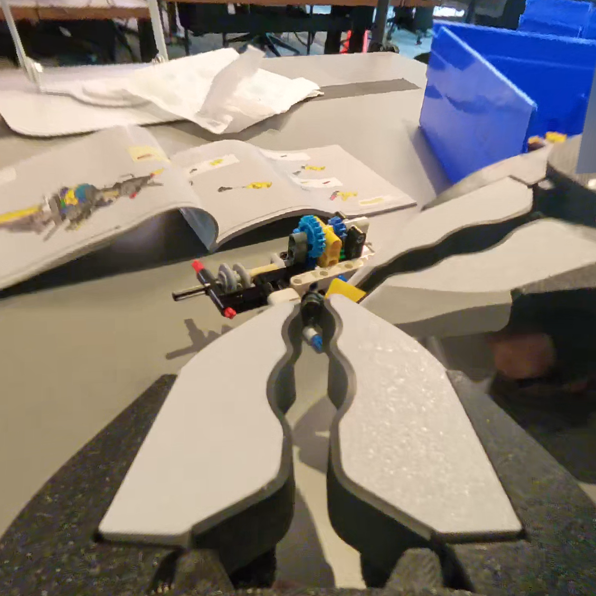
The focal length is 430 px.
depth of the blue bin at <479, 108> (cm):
36.0
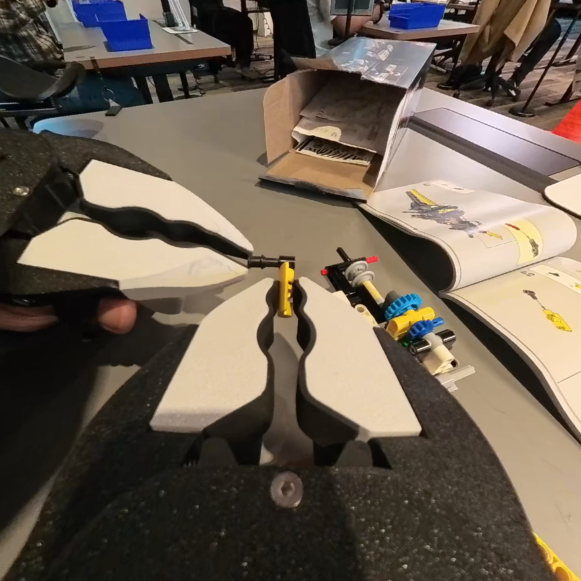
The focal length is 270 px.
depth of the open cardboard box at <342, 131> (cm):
38.3
